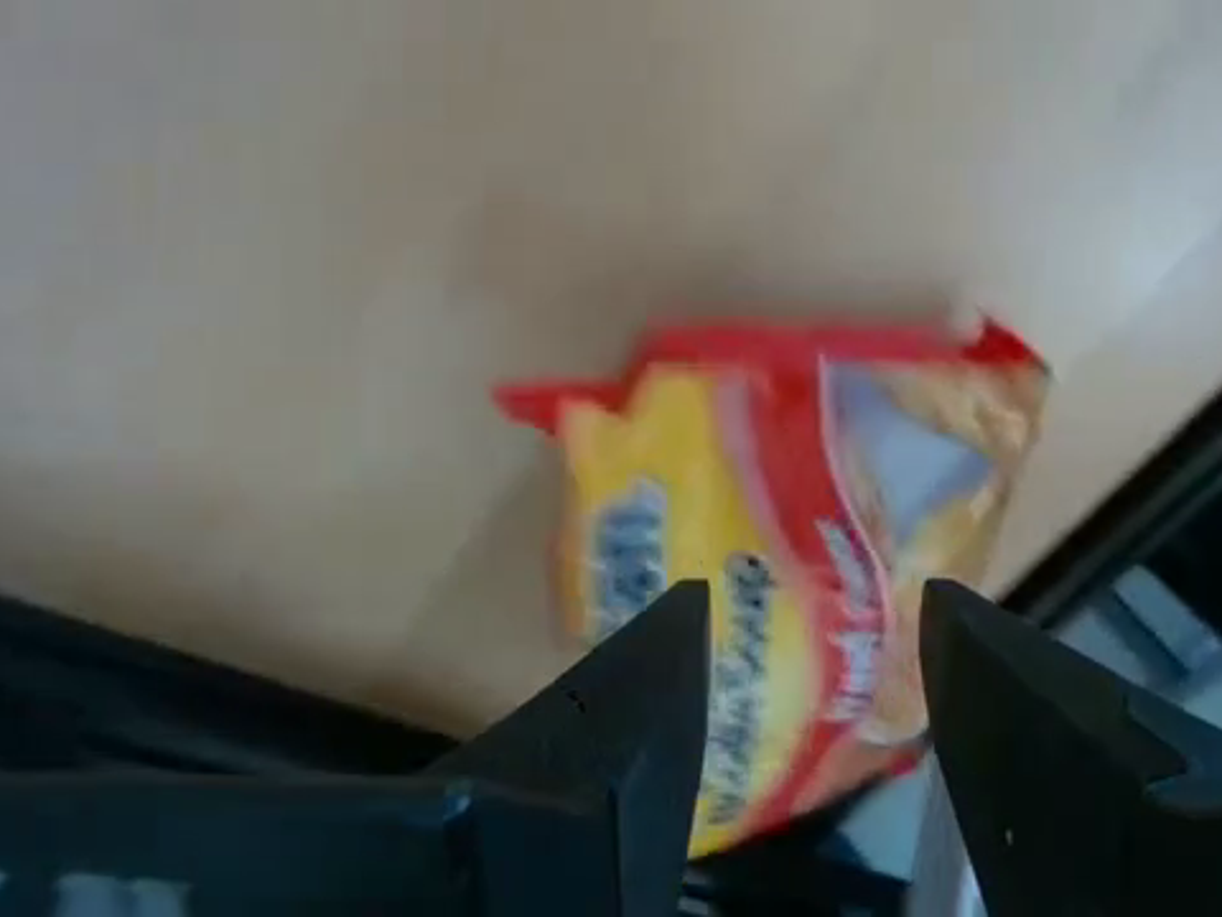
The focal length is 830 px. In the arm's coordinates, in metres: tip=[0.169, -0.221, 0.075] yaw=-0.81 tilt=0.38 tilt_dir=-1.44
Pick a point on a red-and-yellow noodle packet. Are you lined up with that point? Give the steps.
Red-and-yellow noodle packet: pixel (793, 457)
Where the gripper would land: (711, 440)
Error right in the image: about 0.015 m
Error up in the image: about -0.006 m
Image right, in the arm's axes = (cos(yaw), sin(yaw)) = (cos(-0.81), sin(-0.81)) = (0.689, -0.724)
Image up, in the arm's axes = (-sin(yaw), cos(yaw)) = (0.724, 0.689)
Move = error right * image right + error up * image up = 0.015 * (0.689, -0.724) + (-0.006) * (0.724, 0.689) = (0.006, -0.015) m
New position = tip + move = (0.169, -0.221) + (0.006, -0.015) = (0.175, -0.236) m
Distance to move = sqrt(0.006^2 + (-0.015)^2) = 0.016 m
Lined up (within 0.02 m)? 0.016 < 0.02, so yes
